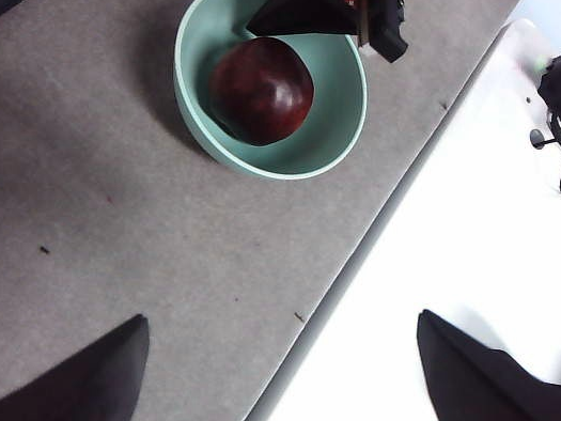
To grasp the plum, what opening width is needed (millimeters)? Just the number. -> 60
the depth at the plum (millimeters)? Just the number. -> 271
